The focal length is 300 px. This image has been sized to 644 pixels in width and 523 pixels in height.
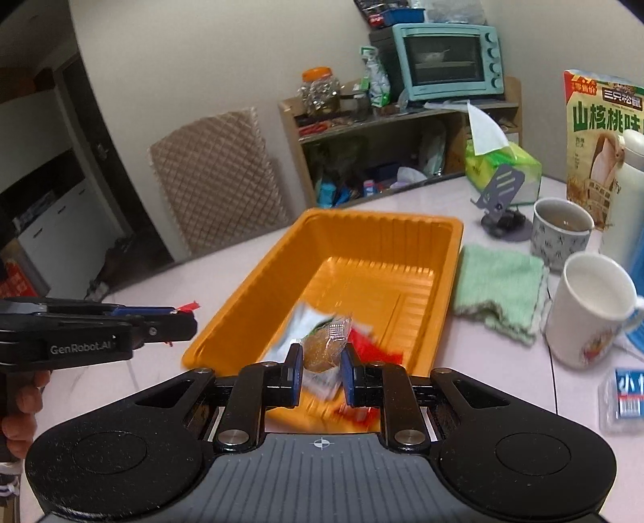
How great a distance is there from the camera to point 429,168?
1088 mm

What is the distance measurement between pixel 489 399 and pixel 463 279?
0.866 feet

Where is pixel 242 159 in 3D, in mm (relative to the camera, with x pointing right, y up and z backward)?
(-280, 418, -981)

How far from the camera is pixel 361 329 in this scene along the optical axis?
0.297m

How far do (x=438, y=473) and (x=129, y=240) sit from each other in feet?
10.778

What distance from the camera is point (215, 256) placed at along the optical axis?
523 mm

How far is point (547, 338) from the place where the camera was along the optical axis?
0.774 ft

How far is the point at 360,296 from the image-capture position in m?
0.361

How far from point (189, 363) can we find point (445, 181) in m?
0.542

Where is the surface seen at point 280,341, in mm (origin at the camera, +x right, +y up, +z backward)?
(-42, -65, -302)

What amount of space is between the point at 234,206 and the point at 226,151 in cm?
21.4

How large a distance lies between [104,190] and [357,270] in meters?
3.111

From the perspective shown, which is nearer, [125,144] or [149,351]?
[149,351]

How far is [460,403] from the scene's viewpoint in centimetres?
6.7

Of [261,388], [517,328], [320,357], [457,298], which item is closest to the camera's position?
[261,388]

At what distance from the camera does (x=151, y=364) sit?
35.5 cm

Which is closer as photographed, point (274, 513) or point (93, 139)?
point (274, 513)

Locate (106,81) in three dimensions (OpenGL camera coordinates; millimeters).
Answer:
(-925, 846, -833)

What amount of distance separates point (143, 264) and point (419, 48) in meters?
2.465

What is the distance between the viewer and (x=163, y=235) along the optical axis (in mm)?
1333

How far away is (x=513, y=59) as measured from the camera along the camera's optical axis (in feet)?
2.388

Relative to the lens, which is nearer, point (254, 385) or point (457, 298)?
point (254, 385)

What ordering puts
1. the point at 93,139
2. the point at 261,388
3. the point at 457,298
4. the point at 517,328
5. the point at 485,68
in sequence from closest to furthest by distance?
the point at 261,388 → the point at 517,328 → the point at 457,298 → the point at 485,68 → the point at 93,139
